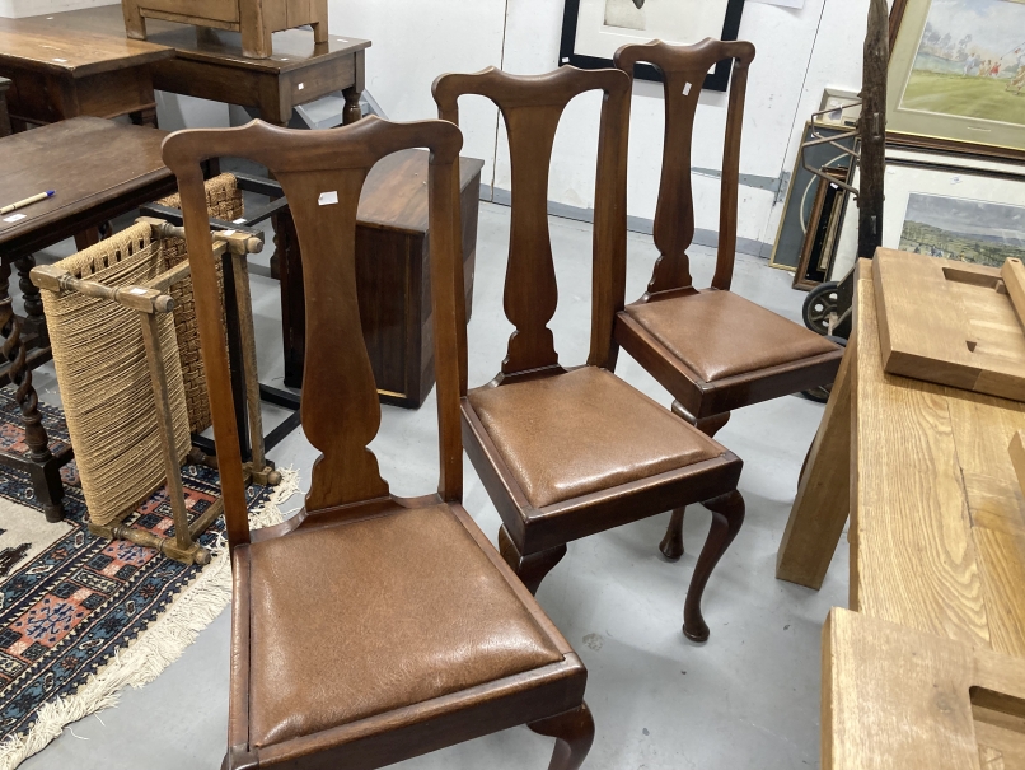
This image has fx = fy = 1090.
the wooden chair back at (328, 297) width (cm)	38
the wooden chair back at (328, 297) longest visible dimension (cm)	53
